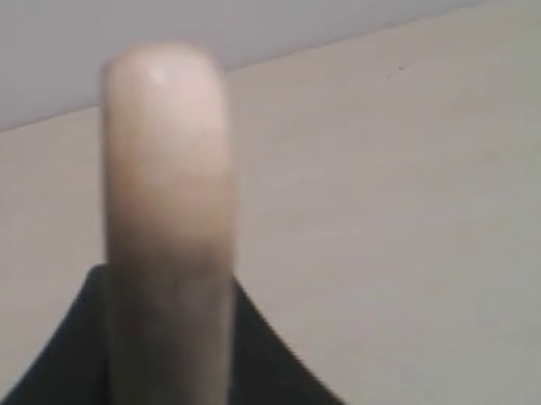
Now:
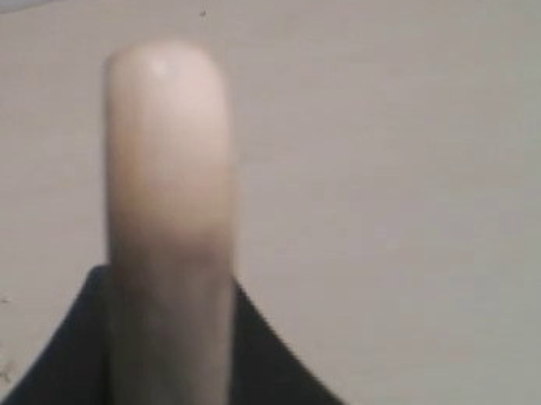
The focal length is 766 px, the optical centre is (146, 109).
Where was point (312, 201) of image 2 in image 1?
[346, 356]
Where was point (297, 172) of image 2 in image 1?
[323, 316]
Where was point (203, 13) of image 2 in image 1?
hidden
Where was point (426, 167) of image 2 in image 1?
[478, 308]
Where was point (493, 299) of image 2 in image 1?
out of view
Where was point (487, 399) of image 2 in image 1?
out of view
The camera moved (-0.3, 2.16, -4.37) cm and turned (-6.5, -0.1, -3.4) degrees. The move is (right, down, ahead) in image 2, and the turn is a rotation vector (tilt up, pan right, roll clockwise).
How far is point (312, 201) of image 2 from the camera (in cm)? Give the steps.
Match in image 1: (346, 356)
Lens distortion: small
Without the rotation = (346, 356) rotated by (6.5, 0.1, 3.4) degrees = (329, 274)
Shift in y = 274 - 201 = 73 px
Pixels from centre = 274 - 109 = 165 px
Depth = (focal length × move down - pixels from centre × move ahead) / shift = (766 × 2.16 - 165 × (-4.37)) / 73 = (1654.56 - (-721.05)) / 73 = 2375.61 / 73 = 32.5 cm
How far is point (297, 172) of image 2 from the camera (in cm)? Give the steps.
Match in image 1: (323, 316)
Lens distortion: small
Without the rotation = (323, 316) rotated by (6.5, 0.1, 3.4) degrees = (310, 235)
Shift in y = 235 - 172 = 63 px
Pixels from centre = 235 - 109 = 126 px
Depth = (focal length × move down - pixels from centre × move ahead) / shift = (766 × 2.16 - 126 × (-4.37)) / 63 = (1654.56 - (-550.62)) / 63 = 2205.18 / 63 = 35.0 cm
